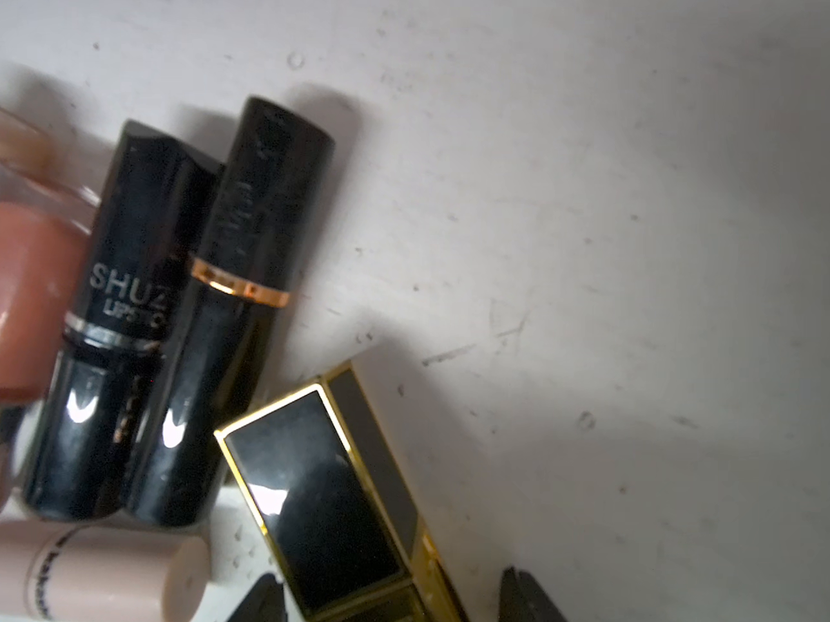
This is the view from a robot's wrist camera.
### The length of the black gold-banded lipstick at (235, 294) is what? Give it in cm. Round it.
8

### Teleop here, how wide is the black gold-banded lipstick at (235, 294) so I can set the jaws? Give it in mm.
17

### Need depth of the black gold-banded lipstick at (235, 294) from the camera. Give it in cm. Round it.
8

